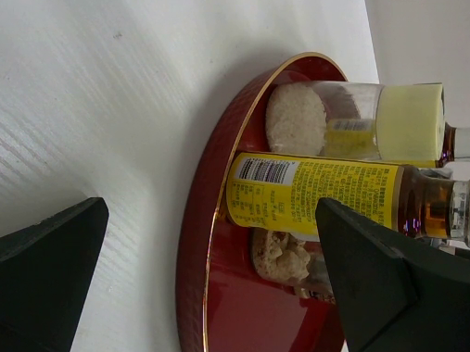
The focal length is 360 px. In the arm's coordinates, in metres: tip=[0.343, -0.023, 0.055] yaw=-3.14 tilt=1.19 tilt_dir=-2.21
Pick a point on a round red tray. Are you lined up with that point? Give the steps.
Round red tray: at (247, 331)
Where the gripper would land if lowered vertically: (140, 198)
Gap right in the image ≈ 0.099 m
Gap up in the image ≈ -0.105 m
Image right, in the arm's axes = (cos(yaw), sin(yaw)) = (cos(-3.14), sin(-3.14)) = (-1.000, -0.002)
Image up, in the arm's axes = (-sin(yaw), cos(yaw)) = (0.002, -1.000)
Move = gap right × image right + gap up × image up = 0.099 × (-1.000, -0.002) + (-0.105) × (0.002, -1.000) = (-0.099, 0.105) m
New position = tip + move = (0.343, -0.023) + (-0.099, 0.105) = (0.244, 0.082) m
Length of the move = √((-0.099)² + 0.105²) = 0.144 m
Lined up (within 0.02 m)? 0.144 ≥ 0.02, so no
